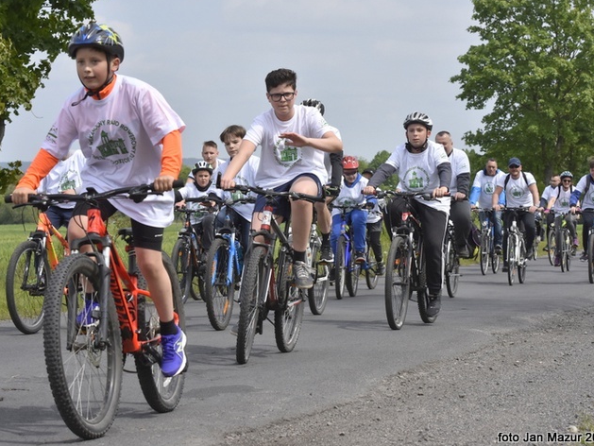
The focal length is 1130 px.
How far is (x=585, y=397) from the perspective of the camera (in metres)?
7.20

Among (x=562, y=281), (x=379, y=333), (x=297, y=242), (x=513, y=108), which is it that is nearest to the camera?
(x=297, y=242)

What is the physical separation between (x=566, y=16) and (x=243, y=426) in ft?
173

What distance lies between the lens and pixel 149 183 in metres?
5.87

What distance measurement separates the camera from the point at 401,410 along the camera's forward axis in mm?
6519

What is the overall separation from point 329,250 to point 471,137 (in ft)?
155

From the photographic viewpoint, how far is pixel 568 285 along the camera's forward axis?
18155mm

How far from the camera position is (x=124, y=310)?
583cm

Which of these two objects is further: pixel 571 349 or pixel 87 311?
pixel 571 349

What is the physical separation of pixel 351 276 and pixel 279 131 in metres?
6.80

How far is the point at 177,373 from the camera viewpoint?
20.2 feet

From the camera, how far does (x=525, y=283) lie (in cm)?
1866

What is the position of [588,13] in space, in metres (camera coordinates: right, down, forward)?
(14.44, -10.35, 56.16)

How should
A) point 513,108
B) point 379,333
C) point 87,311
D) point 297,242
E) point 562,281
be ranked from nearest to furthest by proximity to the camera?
point 87,311 < point 297,242 < point 379,333 < point 562,281 < point 513,108

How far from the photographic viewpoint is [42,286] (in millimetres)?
10383

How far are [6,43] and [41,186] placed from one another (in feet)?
26.8

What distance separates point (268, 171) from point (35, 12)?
12663 millimetres

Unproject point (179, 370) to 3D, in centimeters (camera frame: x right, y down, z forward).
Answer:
(-64, 81, 618)

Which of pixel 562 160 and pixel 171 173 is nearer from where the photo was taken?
pixel 171 173

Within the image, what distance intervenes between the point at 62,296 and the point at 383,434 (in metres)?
1.81

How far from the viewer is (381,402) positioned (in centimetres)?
683

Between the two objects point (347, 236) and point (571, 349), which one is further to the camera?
point (347, 236)

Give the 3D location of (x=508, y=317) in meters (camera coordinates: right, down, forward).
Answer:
(2.31, 1.03, 12.41)
